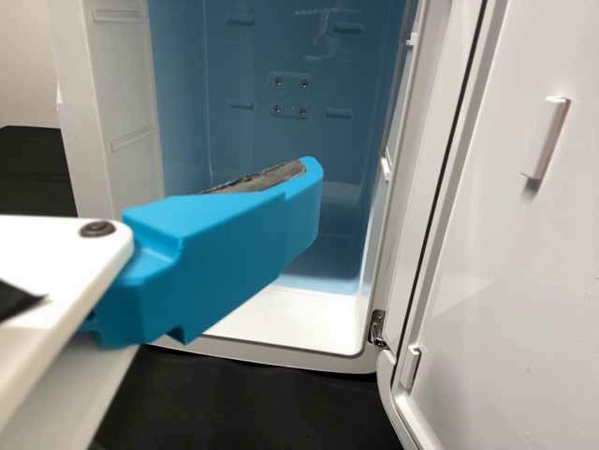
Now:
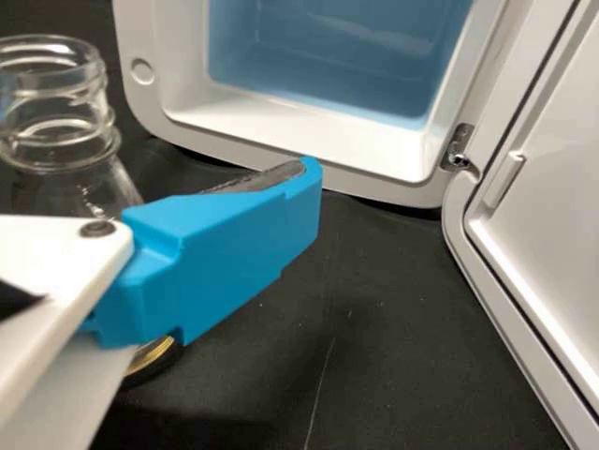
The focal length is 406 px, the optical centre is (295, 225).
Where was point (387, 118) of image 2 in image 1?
[325, 284]
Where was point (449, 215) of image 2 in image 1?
[382, 384]
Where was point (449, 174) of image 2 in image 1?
[377, 348]
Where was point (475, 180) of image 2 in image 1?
[393, 360]
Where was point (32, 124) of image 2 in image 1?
out of view
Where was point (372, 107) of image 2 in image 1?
[313, 273]
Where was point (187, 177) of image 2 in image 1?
[154, 374]
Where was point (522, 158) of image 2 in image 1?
[418, 352]
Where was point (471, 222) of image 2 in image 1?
[396, 397]
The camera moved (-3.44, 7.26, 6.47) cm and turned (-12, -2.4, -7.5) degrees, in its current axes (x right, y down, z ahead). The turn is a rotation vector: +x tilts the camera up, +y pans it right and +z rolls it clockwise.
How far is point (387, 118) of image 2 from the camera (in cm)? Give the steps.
Match in image 1: (325, 284)
Lens distortion: small
Without the rotation = (325, 284) rotated by (12, 2.4, 7.5) degrees = (339, 203)
Parallax in y = 203 - 118 = 85 px
Pixels from centre = 203 - 225 = -22 px
Depth = (focal length * move down - pixels from centre * move ahead) / parallax = (406 * 7.26 - (-22) * 6.47) / 85 = (2947.56 - (-142.34)) / 85 = 3089.9 / 85 = 36.4 cm
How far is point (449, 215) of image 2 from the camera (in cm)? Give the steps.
Match in image 1: (382, 384)
Lens distortion: small
Without the rotation = (382, 384) rotated by (12, 2.4, 7.5) degrees = (379, 304)
Parallax in y = 304 - 215 = 89 px
Pixels from centre = 304 - 225 = 79 px
Depth = (focal length * move down - pixels from centre * move ahead) / parallax = (406 * 7.26 - 79 * 6.47) / 89 = (2947.56 - 511.13) / 89 = 2436.43 / 89 = 27.4 cm
